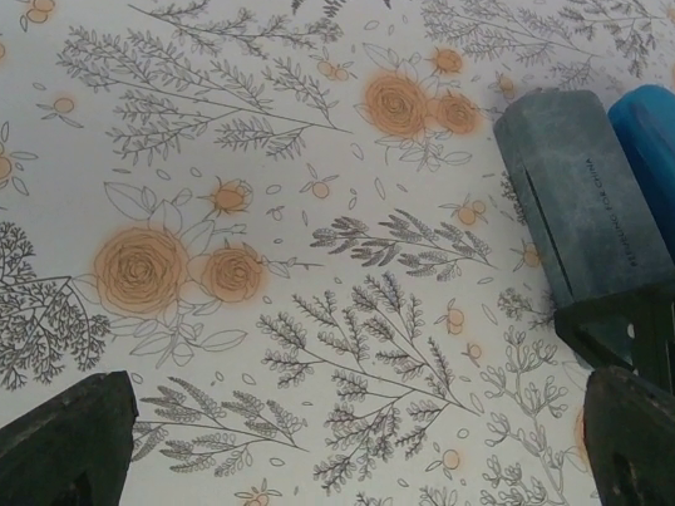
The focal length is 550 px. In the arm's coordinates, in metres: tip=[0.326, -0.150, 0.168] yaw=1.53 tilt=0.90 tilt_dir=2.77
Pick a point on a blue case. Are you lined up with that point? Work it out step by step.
Blue case: at (656, 126)
Going straight down, the gripper lands at: (219, 418)
Error right in the picture ~ 0.257 m
Error up in the picture ~ 0.176 m
Picture right, in the arm's axes = (cos(yaw), sin(yaw)) = (cos(1.53), sin(1.53)) = (0.041, 0.999)
Picture up, in the arm's axes = (-sin(yaw), cos(yaw)) = (-0.999, 0.041)
Move = error right * picture right + error up * picture up = 0.257 * (0.041, 0.999) + 0.176 * (-0.999, 0.041) = (-0.165, 0.264) m
New position = tip + move = (0.326, -0.150) + (-0.165, 0.264) = (0.161, 0.114) m
Length of the move = sqrt((-0.165)**2 + 0.264**2) = 0.311 m
Lined up (within 0.02 m)? 0.311 >= 0.02, so no
